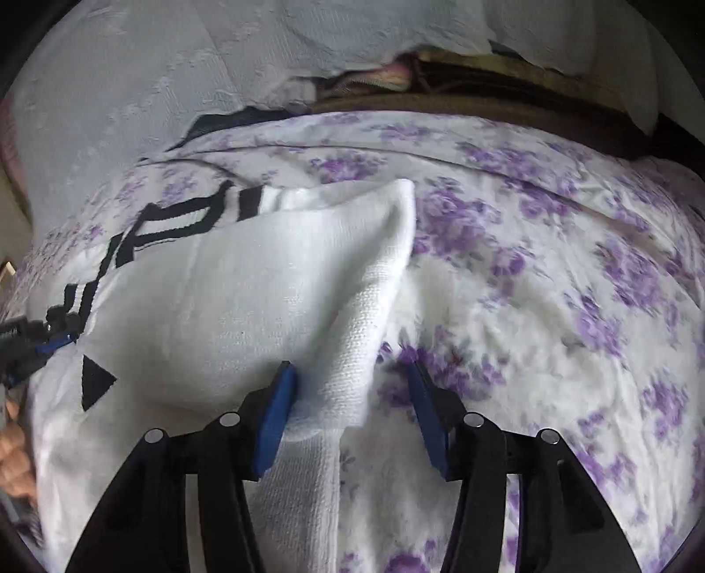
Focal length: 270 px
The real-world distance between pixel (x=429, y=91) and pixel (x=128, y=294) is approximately 49 centimeters.
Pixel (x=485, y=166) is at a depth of 16 centimeters.
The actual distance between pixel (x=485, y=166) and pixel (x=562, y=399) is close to 16 centimeters.
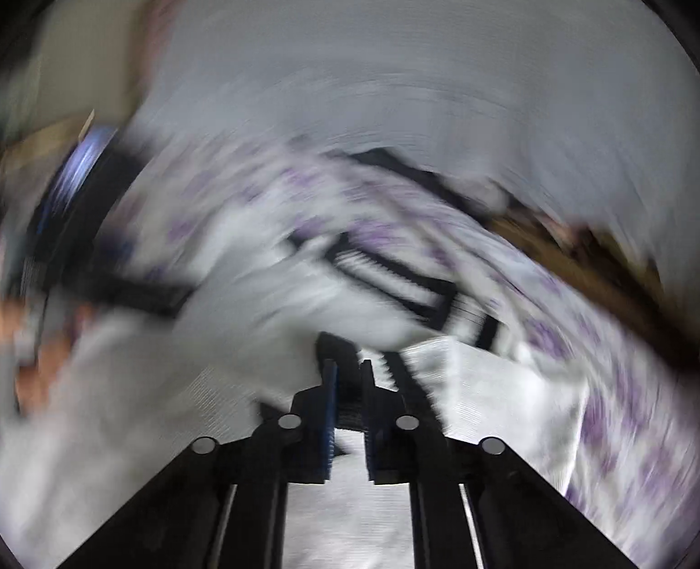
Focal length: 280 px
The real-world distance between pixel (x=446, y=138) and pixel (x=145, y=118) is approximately 88 centimeters.
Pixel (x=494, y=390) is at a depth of 18 centimeters.
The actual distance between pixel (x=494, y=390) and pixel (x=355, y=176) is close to 37 centimeters.
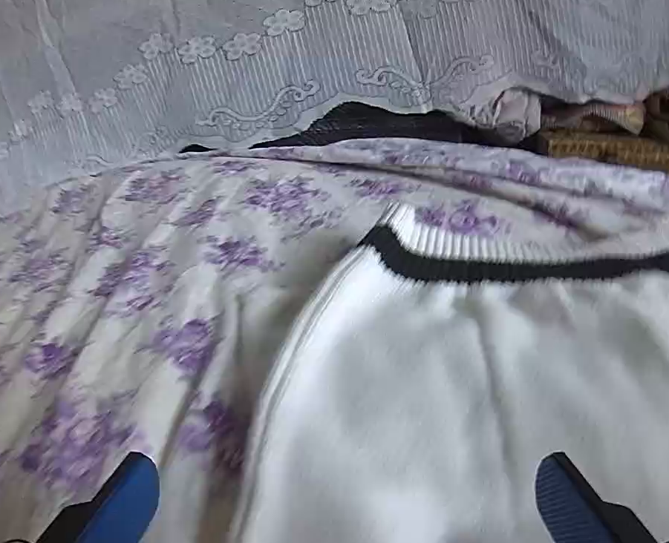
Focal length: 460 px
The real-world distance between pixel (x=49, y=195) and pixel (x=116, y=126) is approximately 14 centimeters.
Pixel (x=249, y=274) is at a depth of 32 centimeters.
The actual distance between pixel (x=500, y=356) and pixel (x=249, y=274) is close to 18 centimeters.
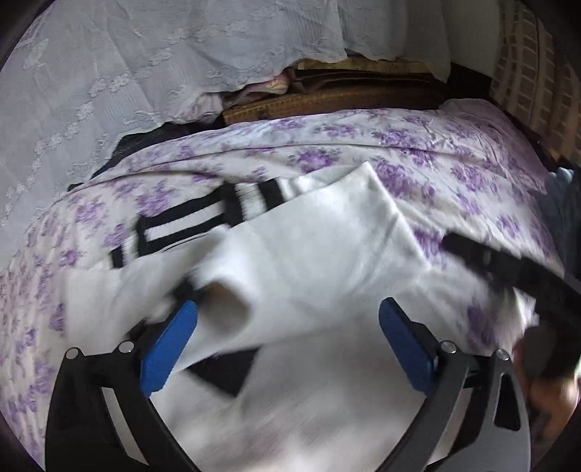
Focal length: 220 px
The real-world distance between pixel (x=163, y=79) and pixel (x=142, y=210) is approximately 31 centimeters.
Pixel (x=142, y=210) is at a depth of 27 centimeters.
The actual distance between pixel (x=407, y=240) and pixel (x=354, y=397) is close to 14 centimeters.
